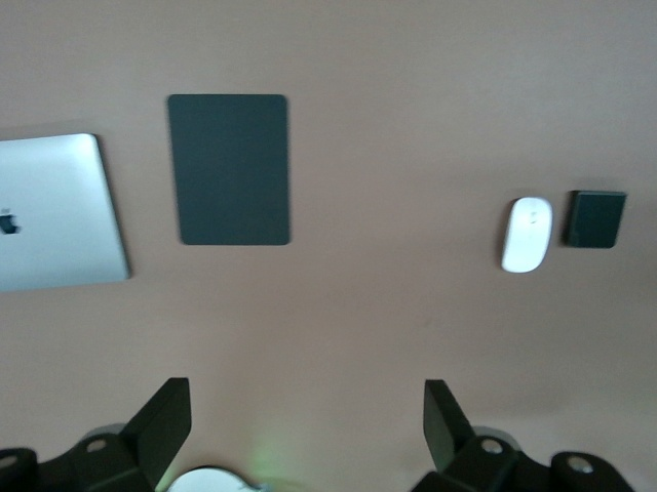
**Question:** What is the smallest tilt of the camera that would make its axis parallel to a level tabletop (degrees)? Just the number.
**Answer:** 74

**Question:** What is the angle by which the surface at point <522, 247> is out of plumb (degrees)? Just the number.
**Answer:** 84

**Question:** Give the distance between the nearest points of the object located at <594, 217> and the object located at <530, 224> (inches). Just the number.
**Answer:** 1.3

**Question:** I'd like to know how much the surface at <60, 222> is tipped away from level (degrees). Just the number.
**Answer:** 2

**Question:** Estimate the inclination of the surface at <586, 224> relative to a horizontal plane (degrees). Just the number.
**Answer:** 2

